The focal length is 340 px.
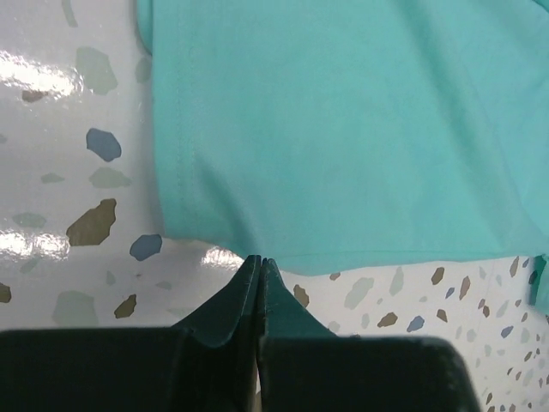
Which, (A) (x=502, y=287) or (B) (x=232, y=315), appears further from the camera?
(A) (x=502, y=287)

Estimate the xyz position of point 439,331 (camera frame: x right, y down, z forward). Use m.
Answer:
(0.133, 0.103, 0.277)

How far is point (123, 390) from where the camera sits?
1.16 inches

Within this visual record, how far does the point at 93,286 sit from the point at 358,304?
0.16 meters

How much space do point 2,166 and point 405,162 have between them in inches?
8.69

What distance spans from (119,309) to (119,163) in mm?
71

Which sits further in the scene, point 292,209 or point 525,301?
point 525,301

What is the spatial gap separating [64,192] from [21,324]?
2.38 inches

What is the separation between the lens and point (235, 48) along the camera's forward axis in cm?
16.5

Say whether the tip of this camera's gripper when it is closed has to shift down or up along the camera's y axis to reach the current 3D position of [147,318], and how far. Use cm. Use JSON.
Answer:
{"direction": "down", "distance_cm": 3.1}

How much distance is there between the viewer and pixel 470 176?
0.862 ft

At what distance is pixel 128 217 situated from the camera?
0.16 metres

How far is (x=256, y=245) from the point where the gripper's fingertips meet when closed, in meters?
0.04

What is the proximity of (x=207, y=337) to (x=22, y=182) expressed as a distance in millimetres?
122

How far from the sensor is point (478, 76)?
0.25 m

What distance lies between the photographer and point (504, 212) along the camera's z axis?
0.937 ft

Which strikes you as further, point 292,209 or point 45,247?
point 292,209

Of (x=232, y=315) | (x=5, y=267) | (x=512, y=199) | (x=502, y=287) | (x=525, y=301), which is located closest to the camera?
(x=232, y=315)

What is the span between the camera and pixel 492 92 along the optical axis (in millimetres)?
260

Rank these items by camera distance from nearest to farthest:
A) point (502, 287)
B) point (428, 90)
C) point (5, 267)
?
point (5, 267)
point (428, 90)
point (502, 287)

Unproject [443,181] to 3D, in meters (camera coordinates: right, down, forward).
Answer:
(0.122, -0.020, 0.249)

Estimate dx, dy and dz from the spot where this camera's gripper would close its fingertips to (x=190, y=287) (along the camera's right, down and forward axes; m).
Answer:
(-0.039, 0.017, 0.028)

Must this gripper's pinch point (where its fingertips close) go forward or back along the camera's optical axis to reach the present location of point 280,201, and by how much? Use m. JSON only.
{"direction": "forward", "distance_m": 0.043}

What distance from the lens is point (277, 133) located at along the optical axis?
0.18 metres

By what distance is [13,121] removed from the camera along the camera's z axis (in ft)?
0.44

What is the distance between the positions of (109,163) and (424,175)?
0.662ft

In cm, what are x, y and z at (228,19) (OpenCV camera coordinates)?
(-2.5, -9.2, 16.1)
